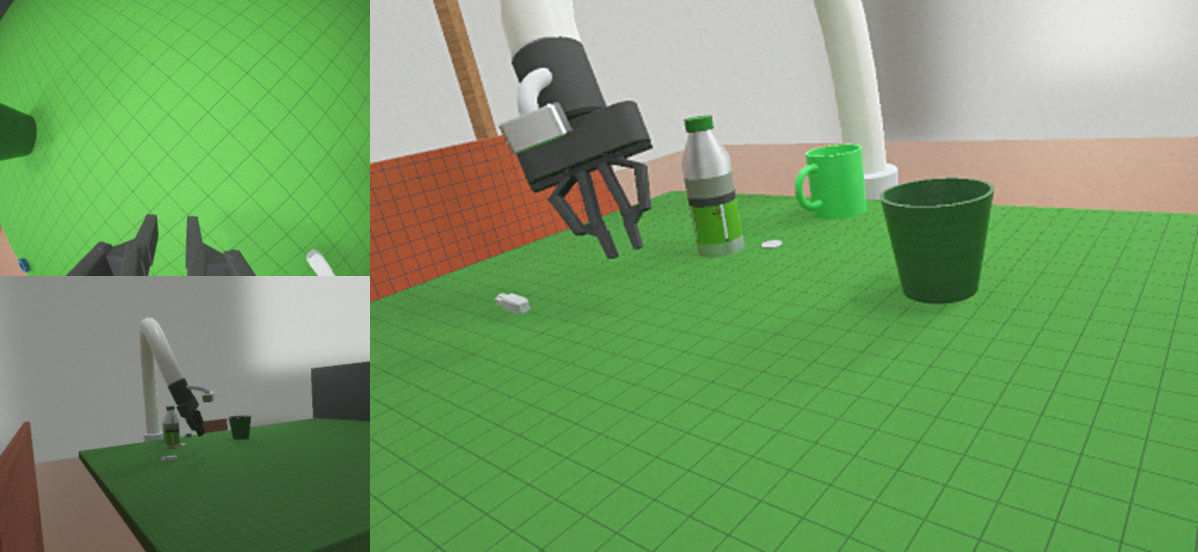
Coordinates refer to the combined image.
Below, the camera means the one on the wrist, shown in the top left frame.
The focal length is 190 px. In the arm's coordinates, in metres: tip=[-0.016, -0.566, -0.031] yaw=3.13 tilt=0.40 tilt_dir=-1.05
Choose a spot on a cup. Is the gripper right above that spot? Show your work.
Cup: at (6, 133)
Where the gripper would land: (191, 204)
Offset right in the image ~ -0.219 m
Offset up in the image ~ 0.064 m
Image right, in the arm's axes = (cos(yaw), sin(yaw)) = (cos(3.13), sin(3.13)) = (-1.000, 0.012)
Image up, in the arm's axes = (-sin(yaw), cos(yaw)) = (-0.012, -1.000)
Move = offset right * image right + offset up * image up = -0.219 * (-1.000, 0.012) + 0.064 * (-0.012, -1.000) = (0.218, -0.067) m
Target = tip + move = (-0.016, -0.566) + (0.218, -0.067) = (0.202, -0.633) m
Length of the move = sqrt(0.218**2 + (-0.067)**2) = 0.228 m
Lined up (within 0.02 m)? 0.228 >= 0.02, so no
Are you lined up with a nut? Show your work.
Nut: at (25, 264)
Where the gripper would land: (191, 204)
Offset right in the image ~ -0.304 m
Offset up in the image ~ -0.166 m
Image right, in the arm's axes = (cos(yaw), sin(yaw)) = (cos(3.13), sin(3.13)) = (-1.000, 0.012)
Image up, in the arm's axes = (-sin(yaw), cos(yaw)) = (-0.012, -1.000)
Move = offset right * image right + offset up * image up = -0.304 * (-1.000, 0.012) + (-0.166) * (-0.012, -1.000) = (0.306, 0.162) m
Target = tip + move = (-0.016, -0.566) + (0.306, 0.162) = (0.290, -0.404) m
Length of the move = sqrt(0.306**2 + 0.162**2) = 0.346 m
Lined up (within 0.02 m)? 0.346 >= 0.02, so no
